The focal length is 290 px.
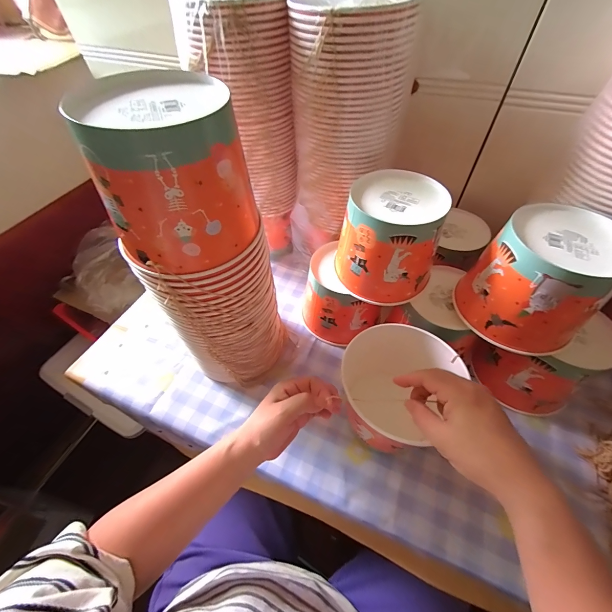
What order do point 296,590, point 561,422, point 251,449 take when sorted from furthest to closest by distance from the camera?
1. point 561,422
2. point 296,590
3. point 251,449

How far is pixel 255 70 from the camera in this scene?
41.1 cm

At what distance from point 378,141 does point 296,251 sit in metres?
0.307

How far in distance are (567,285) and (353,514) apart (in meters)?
0.383

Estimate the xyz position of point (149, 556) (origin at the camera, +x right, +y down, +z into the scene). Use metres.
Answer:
(-0.162, 0.260, 0.302)

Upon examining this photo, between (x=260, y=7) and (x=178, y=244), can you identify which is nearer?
(x=178, y=244)

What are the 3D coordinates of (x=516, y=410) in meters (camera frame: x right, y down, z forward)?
(0.345, 0.171, 0.478)

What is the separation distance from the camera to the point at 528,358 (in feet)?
1.383

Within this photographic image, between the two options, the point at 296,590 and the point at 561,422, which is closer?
the point at 296,590

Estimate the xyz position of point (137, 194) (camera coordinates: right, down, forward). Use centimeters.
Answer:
(-13.9, -9.2, 24.1)

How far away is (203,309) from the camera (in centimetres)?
34.7

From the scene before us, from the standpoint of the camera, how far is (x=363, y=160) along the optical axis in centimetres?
45.2

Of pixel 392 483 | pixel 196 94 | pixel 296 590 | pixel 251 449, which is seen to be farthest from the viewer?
pixel 392 483

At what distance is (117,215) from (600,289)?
1.593ft

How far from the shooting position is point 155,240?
271 mm

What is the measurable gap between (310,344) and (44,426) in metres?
1.009

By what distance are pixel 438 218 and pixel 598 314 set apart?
1.027 feet

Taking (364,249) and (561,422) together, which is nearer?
(364,249)

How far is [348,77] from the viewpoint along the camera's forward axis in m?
0.368

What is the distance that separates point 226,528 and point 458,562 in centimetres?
35.1

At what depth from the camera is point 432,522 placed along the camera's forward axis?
390 millimetres

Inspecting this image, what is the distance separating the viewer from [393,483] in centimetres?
41.6

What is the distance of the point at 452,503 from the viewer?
0.405 meters
